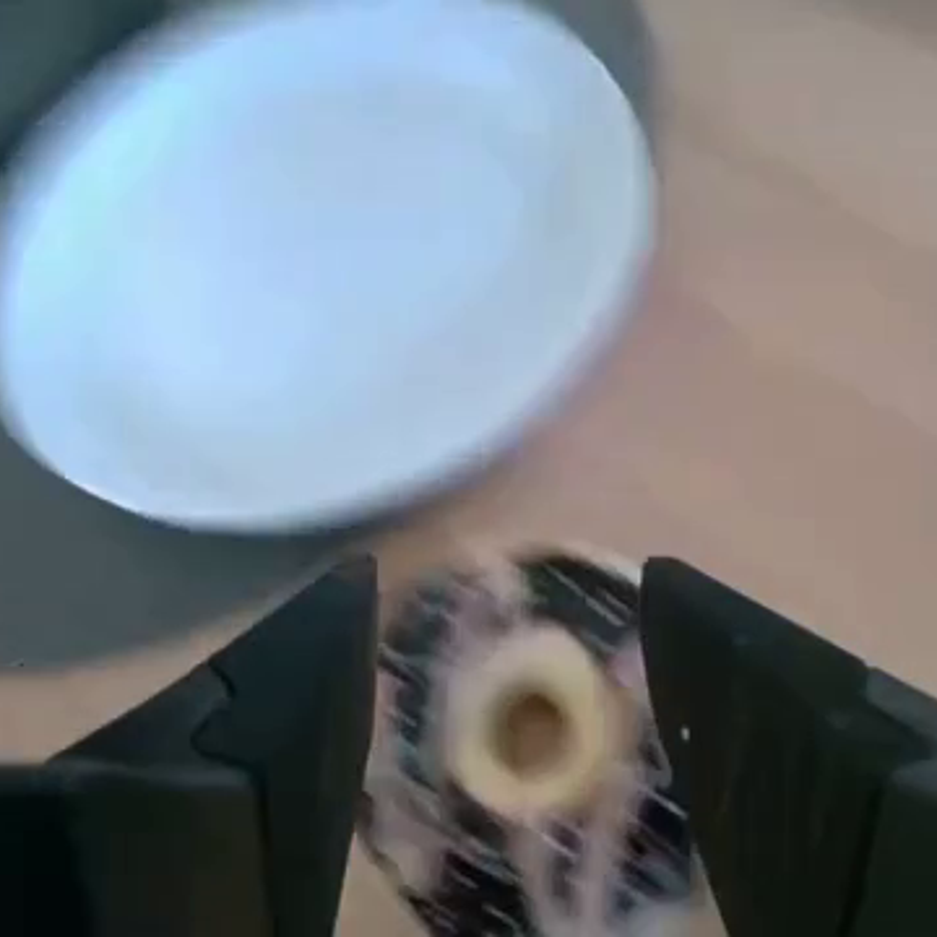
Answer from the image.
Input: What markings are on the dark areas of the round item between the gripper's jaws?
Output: The dark areas have short, light streaks across them.
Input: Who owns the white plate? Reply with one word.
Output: Unknown
Input: How far forward, along the gripper's axis, is the spot at 516,717 from the tips of the jaws? Measure in cm.
Output: Close to 5.7 cm.
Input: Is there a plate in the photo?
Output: Yes, there is.
